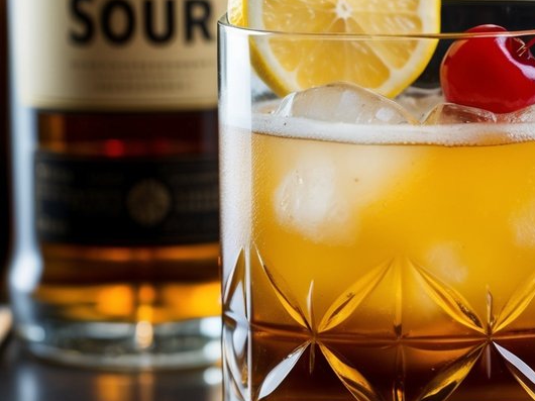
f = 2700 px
Question: Where along the depth axis is the ice cube @ (343, 106), counting from the camera, in cm?
Answer: I'd estimate 58 cm.

Question: Say which is more distant from the camera: point (327, 94) or point (152, 51).
Answer: Point (152, 51) is farther.

Question: Quick one: depth of the maraschino cherry @ (513, 58), in cm?
Answer: Roughly 57 cm from the viewpoint.

